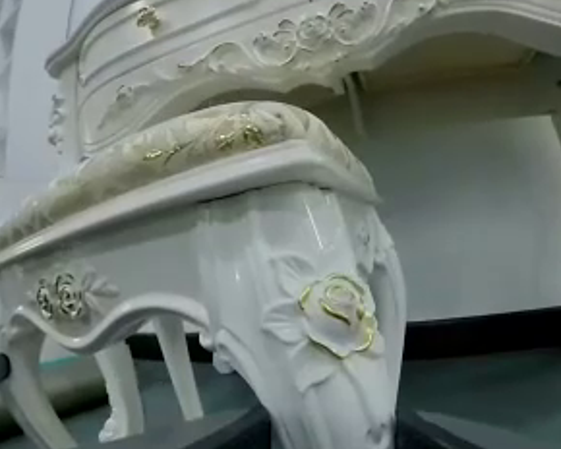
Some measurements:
The camera is separated from the spot at pixel 453,285 by 57.2 centimeters.
Between the spot at pixel 213,91 and the spot at pixel 424,366, the one more in the foreground is the spot at pixel 213,91.
The nearer to the camera, of the spot at pixel 523,55 and the spot at pixel 480,225, is the spot at pixel 523,55.
The camera is separated from the spot at pixel 248,88 by 32.4 centimeters.
The distance from the camera to the spot at pixel 267,8 is 30.0 centimeters.
